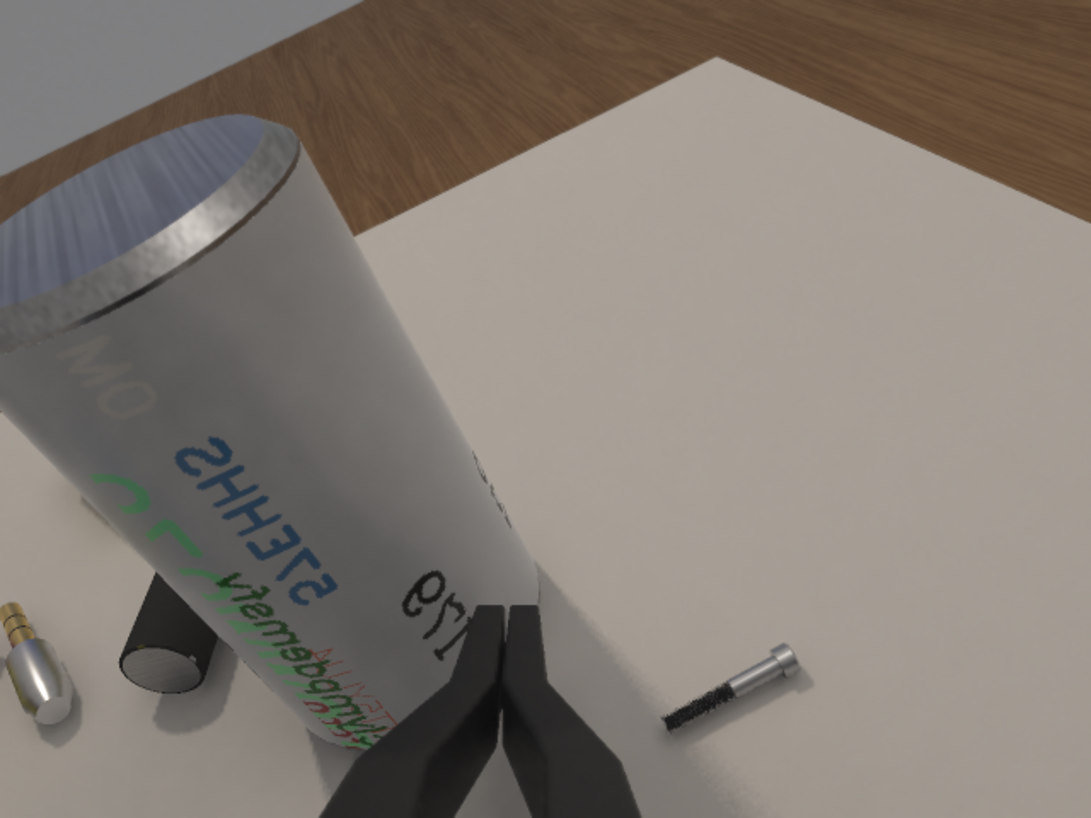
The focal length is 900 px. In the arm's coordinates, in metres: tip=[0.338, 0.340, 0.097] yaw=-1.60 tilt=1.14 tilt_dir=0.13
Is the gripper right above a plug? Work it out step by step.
Plug: at (34, 668)
Where the gripper would land if lowered vertically: (552, 706)
Offset right in the picture ≈ -0.144 m
Offset up in the picture ≈ 0.034 m
Picture right, in the arm's axes = (cos(yaw), sin(yaw)) = (cos(-1.60), sin(-1.60)) = (-0.029, -1.000)
Picture up, in the arm's axes = (-sin(yaw), cos(yaw)) = (1.000, -0.029)
Move = offset right * picture right + offset up * picture up = -0.144 * (-0.029, -1.000) + 0.034 * (1.000, -0.029) = (0.038, 0.143) m
New position = tip + move = (0.338, 0.340) + (0.038, 0.143) = (0.376, 0.483) m
Distance to move = sqrt(0.038^2 + 0.143^2) = 0.148 m
Lined up (within 0.02 m)? 0.148 >= 0.02, so no
